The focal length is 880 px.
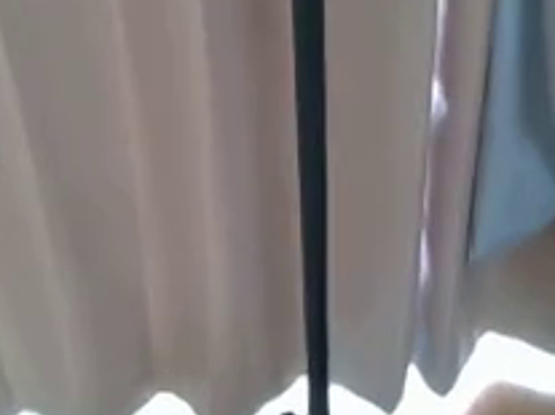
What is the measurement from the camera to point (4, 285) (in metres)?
0.968

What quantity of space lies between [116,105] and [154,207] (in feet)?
0.464

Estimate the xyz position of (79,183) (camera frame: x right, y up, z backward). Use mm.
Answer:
(-202, 25, -882)

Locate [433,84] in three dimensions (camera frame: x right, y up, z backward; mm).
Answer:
(148, 119, -856)

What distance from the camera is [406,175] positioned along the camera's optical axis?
93.0cm

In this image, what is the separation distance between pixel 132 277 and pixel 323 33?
502 millimetres

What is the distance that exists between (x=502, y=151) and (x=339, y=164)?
16.9 centimetres

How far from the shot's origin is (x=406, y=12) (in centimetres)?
80.2

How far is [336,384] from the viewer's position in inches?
47.26

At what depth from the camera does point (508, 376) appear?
3.988 feet

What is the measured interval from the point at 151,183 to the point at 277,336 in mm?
287

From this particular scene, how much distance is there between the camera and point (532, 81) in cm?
87.7

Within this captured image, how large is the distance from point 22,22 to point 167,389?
1.964 ft

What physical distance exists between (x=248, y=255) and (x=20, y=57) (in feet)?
1.141

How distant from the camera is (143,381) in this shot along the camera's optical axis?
1143 mm

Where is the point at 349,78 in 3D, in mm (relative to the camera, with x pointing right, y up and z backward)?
(69, 126, -869)

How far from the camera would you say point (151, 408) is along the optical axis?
1186 millimetres

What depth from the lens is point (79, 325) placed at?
991mm
